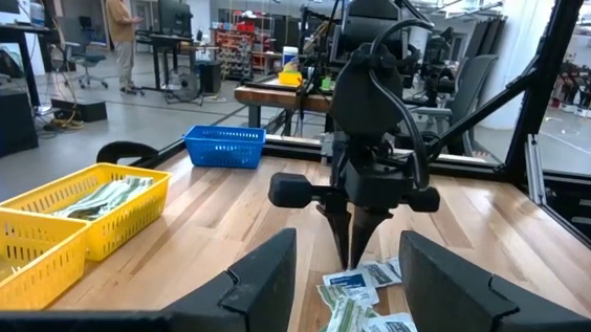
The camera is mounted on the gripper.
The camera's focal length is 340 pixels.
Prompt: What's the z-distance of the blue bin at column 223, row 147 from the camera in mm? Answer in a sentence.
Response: I'd estimate 658mm.

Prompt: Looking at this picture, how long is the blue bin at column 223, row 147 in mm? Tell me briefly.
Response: 144mm or so.

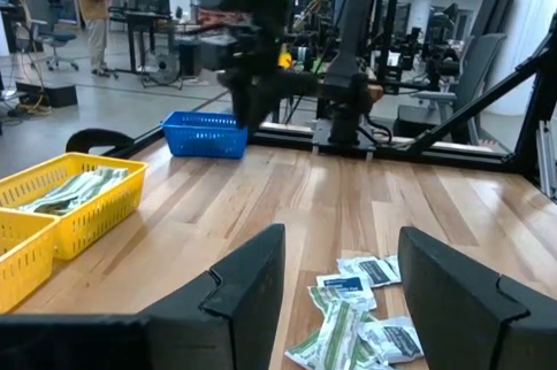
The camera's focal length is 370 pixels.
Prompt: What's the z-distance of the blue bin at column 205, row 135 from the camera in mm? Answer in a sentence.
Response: I'd estimate 658mm.

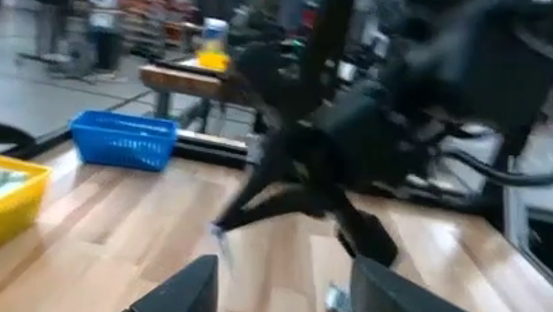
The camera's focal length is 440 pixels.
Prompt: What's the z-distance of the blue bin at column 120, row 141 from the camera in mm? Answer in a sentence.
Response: I'd estimate 654mm.

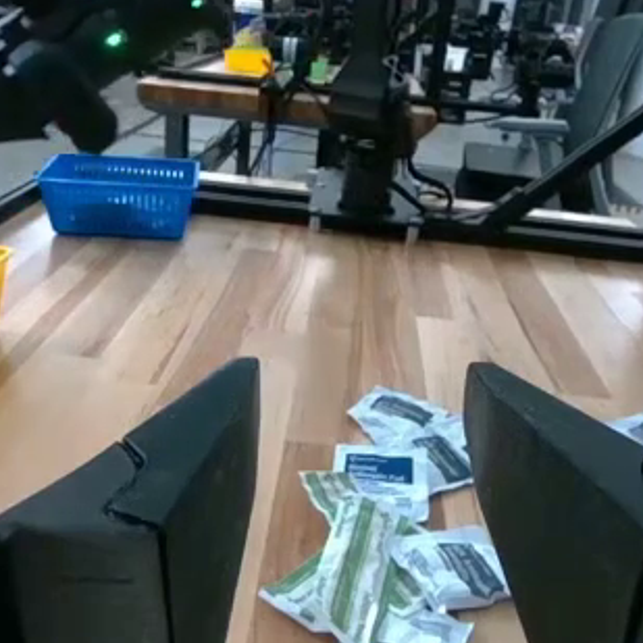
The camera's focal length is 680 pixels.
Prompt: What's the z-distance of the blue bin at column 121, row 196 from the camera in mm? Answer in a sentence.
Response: I'd estimate 659mm.

